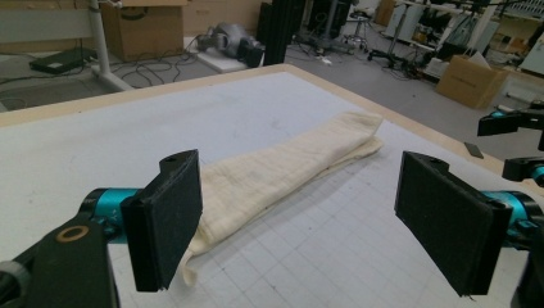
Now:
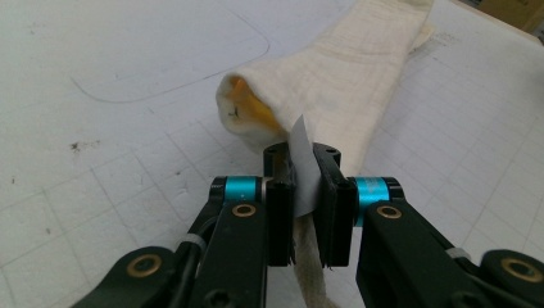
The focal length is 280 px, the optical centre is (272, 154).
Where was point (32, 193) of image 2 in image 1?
out of view
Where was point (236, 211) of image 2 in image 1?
on the gripper
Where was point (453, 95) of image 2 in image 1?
[380, 221]
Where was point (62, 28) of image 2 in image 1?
[55, 193]
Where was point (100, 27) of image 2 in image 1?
[87, 187]
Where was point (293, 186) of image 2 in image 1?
on the gripper
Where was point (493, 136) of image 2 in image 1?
[412, 261]
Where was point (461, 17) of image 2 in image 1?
[394, 135]
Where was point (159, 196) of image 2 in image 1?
out of view
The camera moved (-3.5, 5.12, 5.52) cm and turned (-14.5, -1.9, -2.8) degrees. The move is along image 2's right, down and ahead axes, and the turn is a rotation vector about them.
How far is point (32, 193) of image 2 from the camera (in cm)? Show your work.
Same point in image 1: out of view, so can't triangulate
Estimated depth ≈ 12.0 cm
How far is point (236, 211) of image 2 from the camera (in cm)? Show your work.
Same point in image 1: it moves with the camera, so can't triangulate
Estimated depth ≈ 6.8 cm
